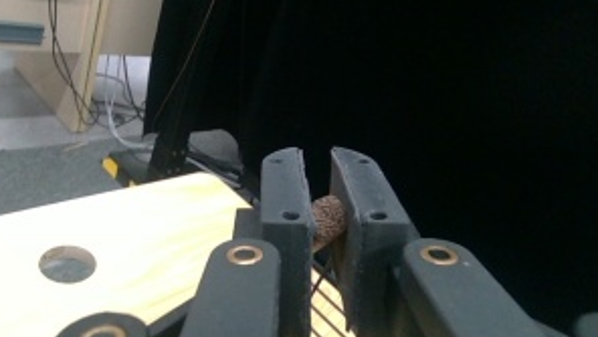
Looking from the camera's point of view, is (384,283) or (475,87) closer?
(384,283)

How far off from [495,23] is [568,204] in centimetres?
44.1

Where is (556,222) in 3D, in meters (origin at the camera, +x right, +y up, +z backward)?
(0.563, -0.119, -0.996)

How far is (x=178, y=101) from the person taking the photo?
1.47m

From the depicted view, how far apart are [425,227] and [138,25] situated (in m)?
1.21

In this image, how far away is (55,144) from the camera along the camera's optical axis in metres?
1.52

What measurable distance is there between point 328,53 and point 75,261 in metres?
1.09

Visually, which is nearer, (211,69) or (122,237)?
(122,237)

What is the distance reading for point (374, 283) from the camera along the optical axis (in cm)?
8.4

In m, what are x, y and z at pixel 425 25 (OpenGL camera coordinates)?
(0.325, 0.373, -1.150)

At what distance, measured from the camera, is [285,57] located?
57.32 inches

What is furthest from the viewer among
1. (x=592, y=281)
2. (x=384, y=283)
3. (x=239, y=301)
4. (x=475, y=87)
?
(x=475, y=87)

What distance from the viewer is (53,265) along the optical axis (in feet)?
1.28

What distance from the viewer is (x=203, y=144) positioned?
5.982 ft

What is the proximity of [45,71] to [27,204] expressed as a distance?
716 millimetres

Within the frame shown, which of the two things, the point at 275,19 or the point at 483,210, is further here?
the point at 275,19

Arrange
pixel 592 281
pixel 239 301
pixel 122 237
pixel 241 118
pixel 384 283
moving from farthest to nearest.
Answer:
pixel 241 118 > pixel 592 281 > pixel 122 237 > pixel 384 283 > pixel 239 301

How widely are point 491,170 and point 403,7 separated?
486 millimetres

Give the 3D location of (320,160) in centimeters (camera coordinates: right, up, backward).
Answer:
(6.5, 2.6, -140.4)

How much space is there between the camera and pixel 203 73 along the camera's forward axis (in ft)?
4.79

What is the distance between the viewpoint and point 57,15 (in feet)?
4.36

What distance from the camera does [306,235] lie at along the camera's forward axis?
8.0cm

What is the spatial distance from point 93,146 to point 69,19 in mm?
467
